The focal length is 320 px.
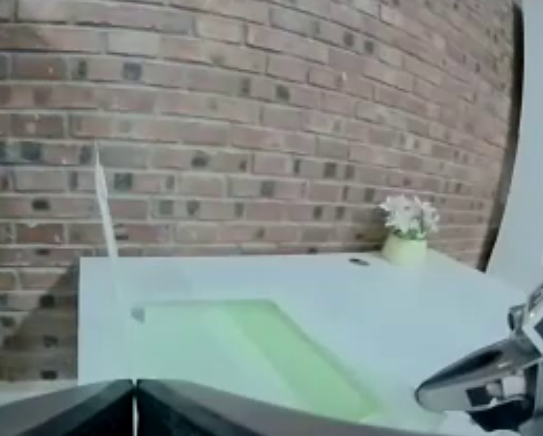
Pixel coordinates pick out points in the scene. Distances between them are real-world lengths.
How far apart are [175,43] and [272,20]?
0.248 metres

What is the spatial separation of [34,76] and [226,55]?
1.347 feet

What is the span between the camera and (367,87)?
0.911 metres

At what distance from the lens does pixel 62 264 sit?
58.0 centimetres

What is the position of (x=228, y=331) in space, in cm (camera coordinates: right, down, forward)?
(-5.9, 17.5, 47.8)

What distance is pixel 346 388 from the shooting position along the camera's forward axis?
0.414m

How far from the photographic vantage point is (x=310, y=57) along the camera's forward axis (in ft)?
2.579

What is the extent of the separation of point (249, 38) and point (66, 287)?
0.711m

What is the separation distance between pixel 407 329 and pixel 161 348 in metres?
0.452

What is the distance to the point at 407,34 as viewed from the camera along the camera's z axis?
959 millimetres

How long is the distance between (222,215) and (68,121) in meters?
0.412

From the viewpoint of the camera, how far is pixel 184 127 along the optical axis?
2.153 ft

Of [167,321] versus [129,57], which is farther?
[129,57]

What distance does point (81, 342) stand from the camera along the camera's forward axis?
349mm

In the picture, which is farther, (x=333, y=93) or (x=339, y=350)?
(x=333, y=93)

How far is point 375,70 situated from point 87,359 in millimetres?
986

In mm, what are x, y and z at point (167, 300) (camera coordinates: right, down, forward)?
(-173, 145, 521)

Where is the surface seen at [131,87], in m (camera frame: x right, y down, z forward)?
(-0.264, -0.271, 0.572)

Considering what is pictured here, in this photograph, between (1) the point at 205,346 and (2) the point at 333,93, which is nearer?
(1) the point at 205,346

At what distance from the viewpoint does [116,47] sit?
535 millimetres

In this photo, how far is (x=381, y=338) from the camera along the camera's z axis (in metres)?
0.561

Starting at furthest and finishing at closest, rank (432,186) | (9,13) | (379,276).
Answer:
(432,186)
(379,276)
(9,13)

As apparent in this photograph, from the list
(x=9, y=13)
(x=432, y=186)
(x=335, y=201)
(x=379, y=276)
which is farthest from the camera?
(x=432, y=186)
